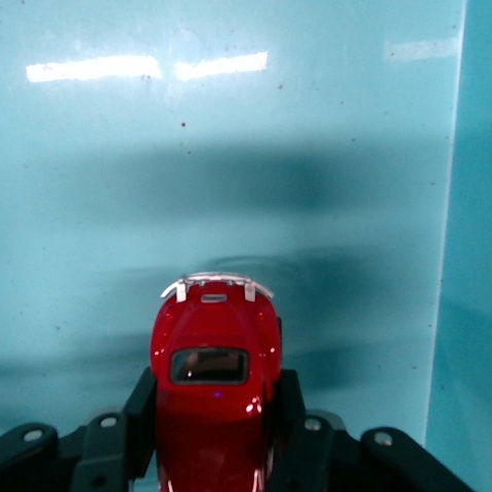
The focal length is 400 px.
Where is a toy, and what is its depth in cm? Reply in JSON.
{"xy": [214, 379], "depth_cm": 12.3}
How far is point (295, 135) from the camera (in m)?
0.17
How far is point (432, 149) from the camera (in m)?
0.17
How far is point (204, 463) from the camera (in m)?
0.12
